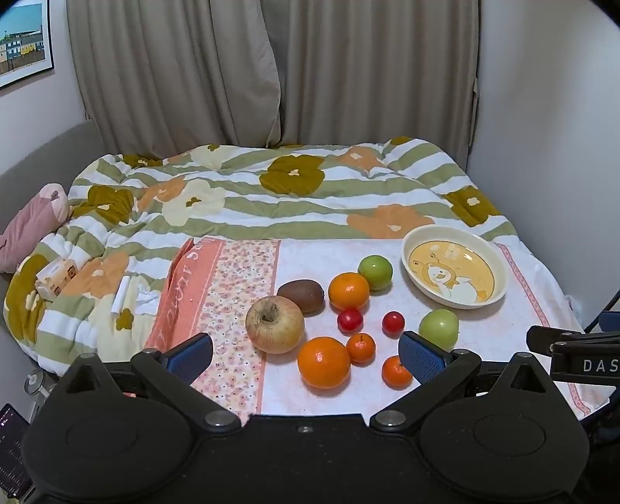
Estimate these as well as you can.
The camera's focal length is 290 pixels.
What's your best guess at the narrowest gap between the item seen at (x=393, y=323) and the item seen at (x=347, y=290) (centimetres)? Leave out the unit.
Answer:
3.5
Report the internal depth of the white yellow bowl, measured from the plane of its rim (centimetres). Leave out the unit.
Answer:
2.9
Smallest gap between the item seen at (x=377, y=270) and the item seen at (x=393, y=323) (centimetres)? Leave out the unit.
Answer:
5.7
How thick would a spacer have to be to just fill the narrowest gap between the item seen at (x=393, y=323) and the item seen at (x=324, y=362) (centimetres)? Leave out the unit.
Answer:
7.5
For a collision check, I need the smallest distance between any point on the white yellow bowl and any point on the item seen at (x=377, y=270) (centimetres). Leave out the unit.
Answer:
3.4
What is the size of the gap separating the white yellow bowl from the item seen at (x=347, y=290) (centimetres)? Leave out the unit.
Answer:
7.2
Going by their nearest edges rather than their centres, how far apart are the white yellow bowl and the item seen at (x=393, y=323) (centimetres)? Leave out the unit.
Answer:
5.5
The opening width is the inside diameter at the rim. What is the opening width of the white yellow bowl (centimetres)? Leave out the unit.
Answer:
18.4
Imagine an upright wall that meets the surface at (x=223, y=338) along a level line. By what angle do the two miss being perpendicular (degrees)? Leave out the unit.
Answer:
0
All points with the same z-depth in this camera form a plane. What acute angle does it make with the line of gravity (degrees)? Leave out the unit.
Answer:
40
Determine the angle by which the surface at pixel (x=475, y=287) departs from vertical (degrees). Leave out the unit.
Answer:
89
